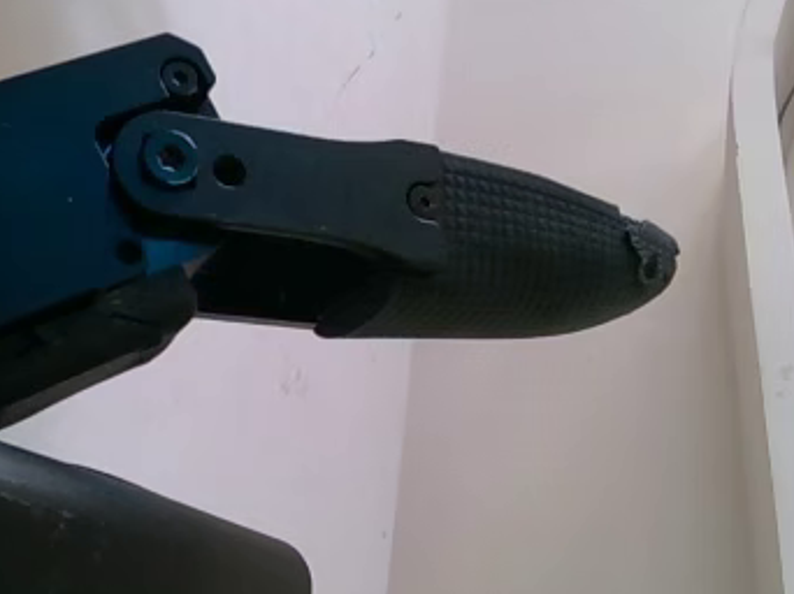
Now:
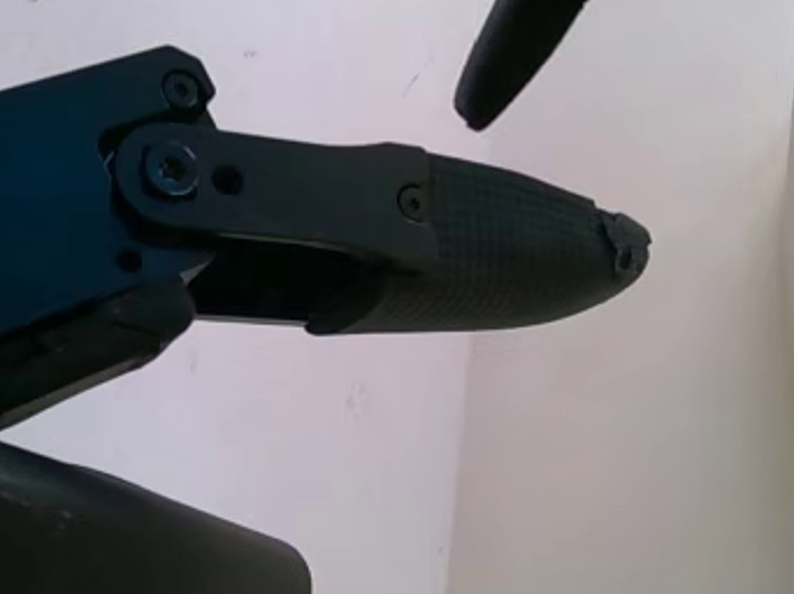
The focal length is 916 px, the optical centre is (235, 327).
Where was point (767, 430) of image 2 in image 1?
[704, 419]
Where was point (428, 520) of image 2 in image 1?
[367, 509]
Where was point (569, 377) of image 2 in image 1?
[515, 369]
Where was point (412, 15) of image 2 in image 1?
[351, 10]
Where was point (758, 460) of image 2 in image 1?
[695, 448]
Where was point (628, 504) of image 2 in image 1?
[570, 493]
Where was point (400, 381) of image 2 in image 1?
[338, 371]
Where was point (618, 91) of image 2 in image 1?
[564, 89]
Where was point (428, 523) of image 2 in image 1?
[367, 511]
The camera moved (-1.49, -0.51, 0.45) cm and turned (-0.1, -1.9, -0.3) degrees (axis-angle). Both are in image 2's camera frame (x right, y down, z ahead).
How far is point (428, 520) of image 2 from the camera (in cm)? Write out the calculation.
Match in image 1: (367, 509)
Lens distortion: small
With the camera's turn undone = (367, 509) rotated by (0.1, 1.9, 0.3) degrees = (397, 509)
Parallax in x = 397 - 428 = -31 px
Pixels from centre = 397 - 235 = 162 px
Depth = (focal length · move right - pixels from centre · move ahead) / parallax = (916 · (-1.49) - 162 · 0.45) / (-31) = (-1364.84 - 72.9) / (-31) = -1437.74 / (-31) = 46.4 cm
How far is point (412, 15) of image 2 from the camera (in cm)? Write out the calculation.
Match in image 1: (351, 10)
Lens distortion: small
With the camera's turn undone = (351, 10) rotated by (0.1, 1.9, 0.3) degrees = (384, 7)
Parallax in x = 384 - 412 = -28 px
Pixels from centre = 384 - 235 = 149 px
Depth = (focal length · move right - pixels from centre · move ahead) / parallax = (916 · (-1.49) - 149 · 0.45) / (-28) = (-1364.84 - 67.05) / (-28) = -1431.89 / (-28) = 51.1 cm
